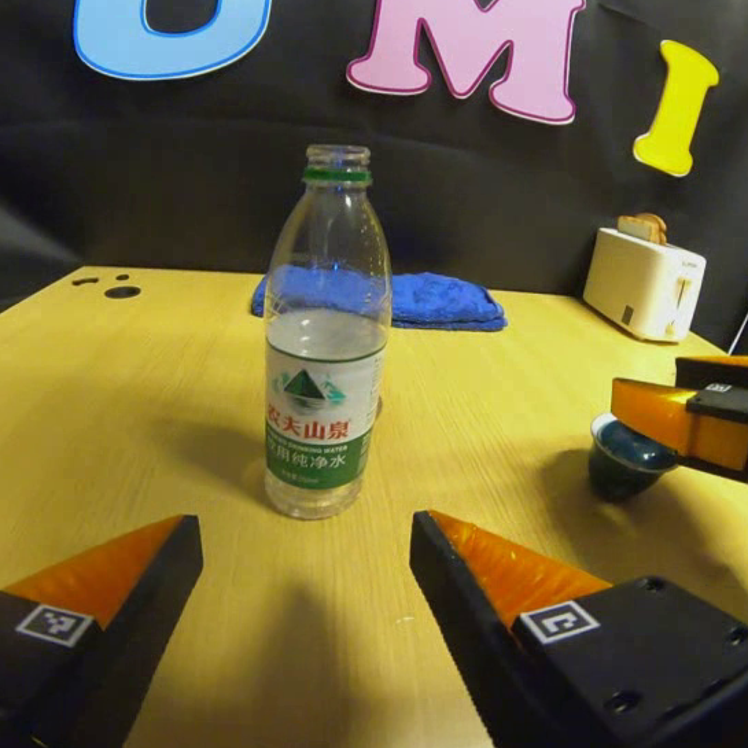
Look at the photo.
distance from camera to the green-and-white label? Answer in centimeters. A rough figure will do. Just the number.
21
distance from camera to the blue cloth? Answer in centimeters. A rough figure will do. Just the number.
58
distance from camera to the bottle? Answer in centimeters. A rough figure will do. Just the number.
19
